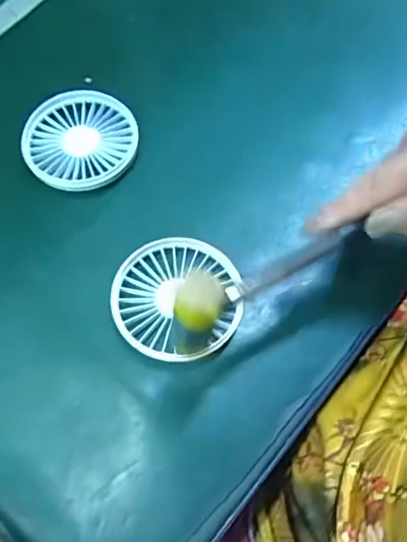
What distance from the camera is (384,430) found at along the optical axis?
0.822 ft

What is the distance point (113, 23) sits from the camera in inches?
16.99

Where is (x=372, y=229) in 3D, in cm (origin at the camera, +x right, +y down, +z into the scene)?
(9.5, -2.2, 27.1)

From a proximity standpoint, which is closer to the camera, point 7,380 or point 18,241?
point 7,380

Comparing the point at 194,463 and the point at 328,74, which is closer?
the point at 194,463

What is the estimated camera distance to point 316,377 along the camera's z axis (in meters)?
0.313

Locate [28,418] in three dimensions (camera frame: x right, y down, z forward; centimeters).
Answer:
(-11.7, 9.9, 30.2)

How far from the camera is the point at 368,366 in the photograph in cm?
34.0

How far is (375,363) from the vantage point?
34.0cm

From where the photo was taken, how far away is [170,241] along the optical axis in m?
0.338

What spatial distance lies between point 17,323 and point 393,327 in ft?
0.899

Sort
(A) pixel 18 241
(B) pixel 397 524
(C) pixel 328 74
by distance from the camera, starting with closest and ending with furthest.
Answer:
(B) pixel 397 524
(A) pixel 18 241
(C) pixel 328 74

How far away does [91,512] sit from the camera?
27.6 centimetres

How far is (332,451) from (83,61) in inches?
15.15

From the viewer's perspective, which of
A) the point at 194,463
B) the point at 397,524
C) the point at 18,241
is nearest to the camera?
the point at 397,524

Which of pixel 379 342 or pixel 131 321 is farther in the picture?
pixel 379 342

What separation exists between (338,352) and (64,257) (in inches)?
8.19

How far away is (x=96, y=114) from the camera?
390 mm

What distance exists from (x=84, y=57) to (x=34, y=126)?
3.81 inches

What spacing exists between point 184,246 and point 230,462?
15.2 cm

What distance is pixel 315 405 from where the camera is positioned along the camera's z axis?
31.2 centimetres

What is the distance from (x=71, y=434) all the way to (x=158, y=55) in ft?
1.128

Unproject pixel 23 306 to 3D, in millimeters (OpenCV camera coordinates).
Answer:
(-128, 26, 328)
